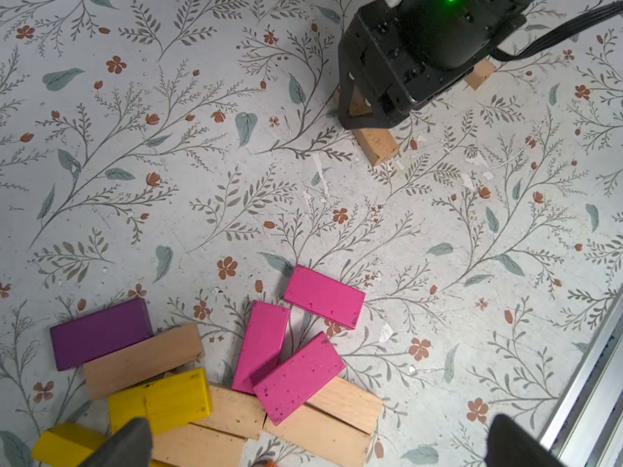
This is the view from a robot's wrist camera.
From the wrist camera's view, which side of the yellow block at (x=173, y=400) faces toward the gripper: right or left?
right
If this photo were printed as a transparency, would the yellow block at (x=173, y=400) appear on the right or left when viewed face-up?
left
